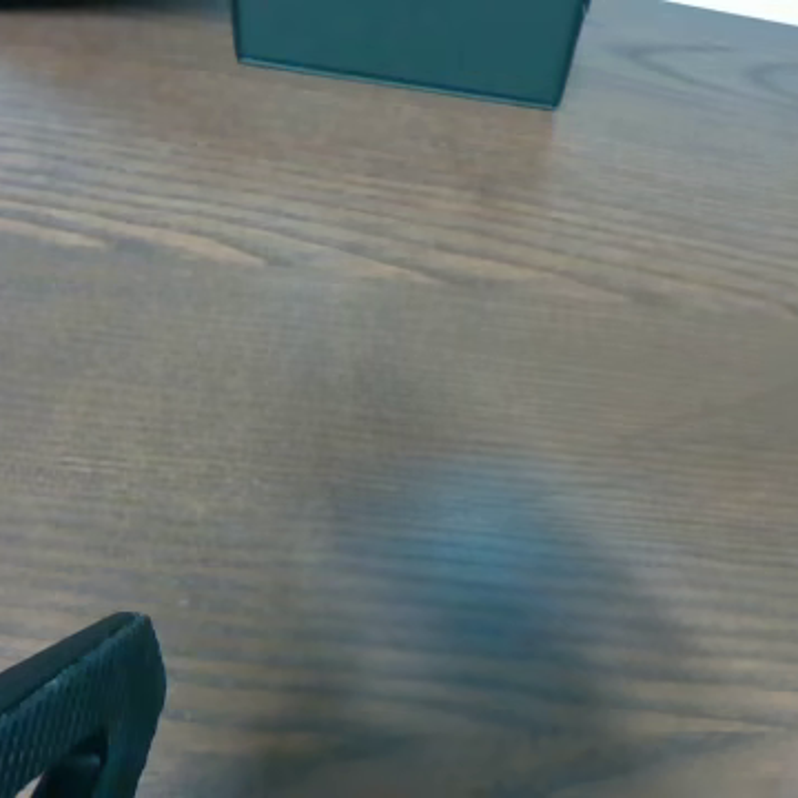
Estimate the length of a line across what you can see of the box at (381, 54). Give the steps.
True size ≈ 18.2 cm
Edges: (238, 54), (573, 54)
Size in pixels = 573 - 238 = 335 px
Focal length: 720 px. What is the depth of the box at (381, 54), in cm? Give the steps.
Distance = focal length · true size / size in pixels = 720 · 18.2 / 335 = 39.1 cm
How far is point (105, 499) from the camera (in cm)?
22.3
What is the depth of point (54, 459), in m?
0.228
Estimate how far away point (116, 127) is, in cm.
33.6
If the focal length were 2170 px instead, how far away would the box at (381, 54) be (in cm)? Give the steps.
Distance = focal length · true size / size in pixels = 2170 · 18.2 / 335 = 117.9 cm
